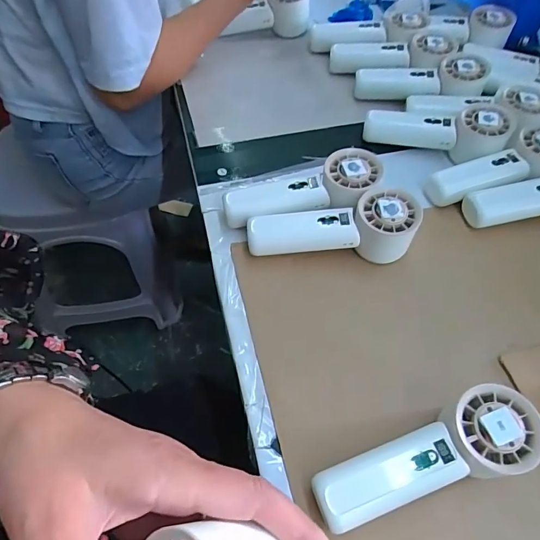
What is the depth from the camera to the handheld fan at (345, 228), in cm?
39.7
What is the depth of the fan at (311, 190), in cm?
41.5
